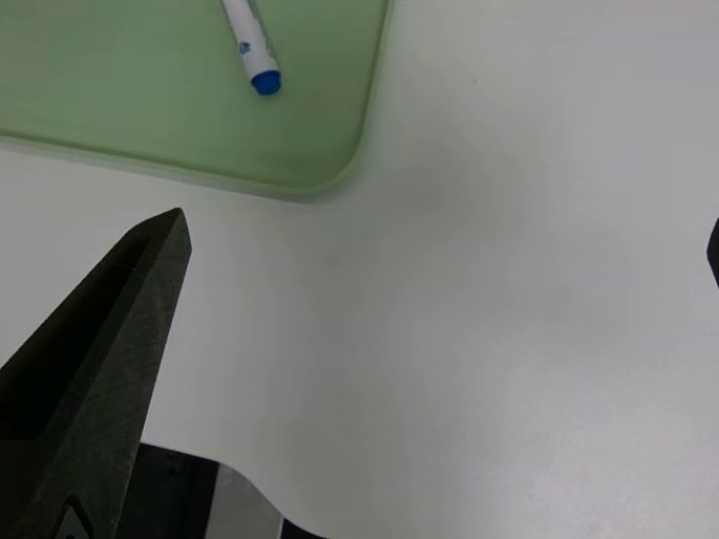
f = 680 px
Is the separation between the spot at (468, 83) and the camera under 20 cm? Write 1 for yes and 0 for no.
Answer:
0
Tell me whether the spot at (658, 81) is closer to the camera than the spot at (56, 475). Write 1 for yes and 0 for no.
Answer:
0
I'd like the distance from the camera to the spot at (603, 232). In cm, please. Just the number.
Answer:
32.8
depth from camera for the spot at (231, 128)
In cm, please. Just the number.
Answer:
36.3
